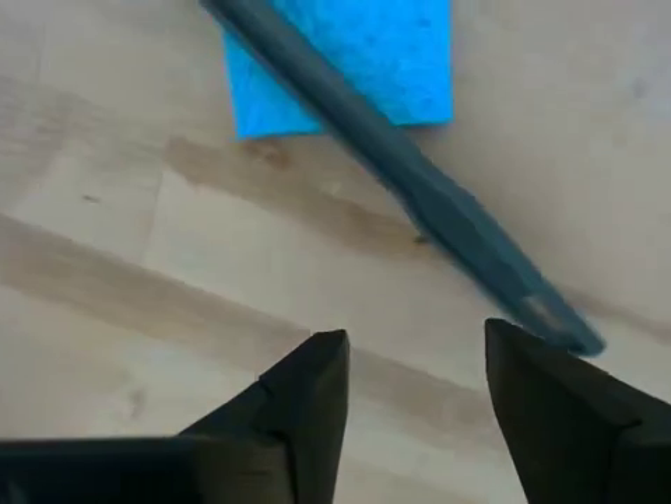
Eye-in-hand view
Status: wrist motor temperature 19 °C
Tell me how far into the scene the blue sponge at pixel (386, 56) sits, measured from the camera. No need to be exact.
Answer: 114 millimetres
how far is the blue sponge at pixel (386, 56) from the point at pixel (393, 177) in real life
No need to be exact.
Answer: 30 millimetres
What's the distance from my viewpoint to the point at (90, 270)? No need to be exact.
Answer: 162 millimetres
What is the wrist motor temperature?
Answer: 19 °C
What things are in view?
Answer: A dark handle-like object, a bright blue square-edged item, a wooden surface and black gripper fingers.
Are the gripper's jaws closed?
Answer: No, the jaws are apart.
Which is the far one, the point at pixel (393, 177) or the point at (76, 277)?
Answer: the point at (76, 277)
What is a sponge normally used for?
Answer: Wiping and cleaning
